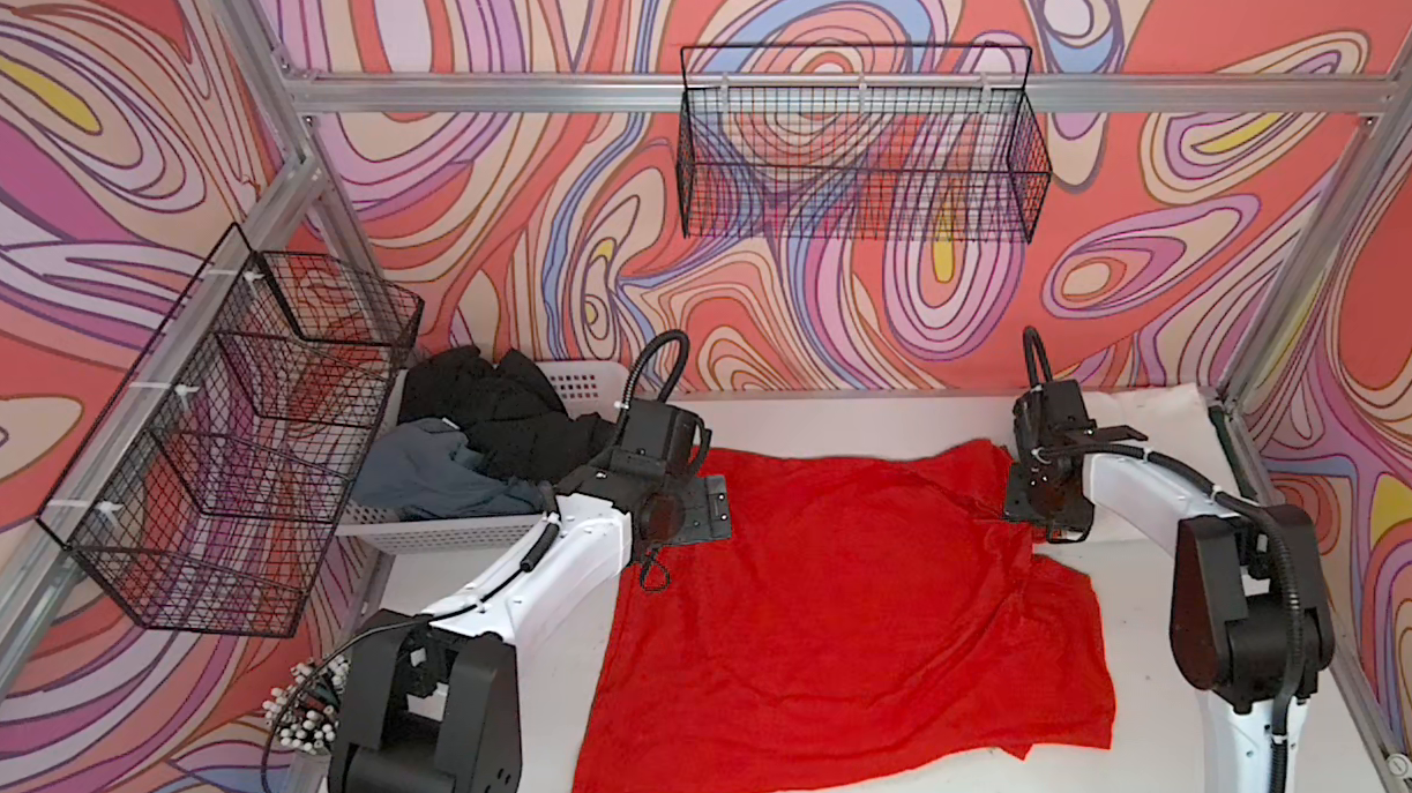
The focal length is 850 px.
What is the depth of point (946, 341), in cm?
122.8
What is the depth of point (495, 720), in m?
0.483
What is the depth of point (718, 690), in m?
0.939
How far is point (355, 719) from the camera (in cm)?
48.7
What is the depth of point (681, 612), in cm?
100.6
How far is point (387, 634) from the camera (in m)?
0.484
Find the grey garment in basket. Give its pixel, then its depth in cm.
(424, 471), 101.0 cm
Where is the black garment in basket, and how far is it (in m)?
(512, 413), 1.079 m
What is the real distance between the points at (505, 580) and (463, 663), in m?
0.081
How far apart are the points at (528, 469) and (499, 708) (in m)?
0.559
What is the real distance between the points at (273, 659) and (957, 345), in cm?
94.8
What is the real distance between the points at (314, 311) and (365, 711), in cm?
69.7
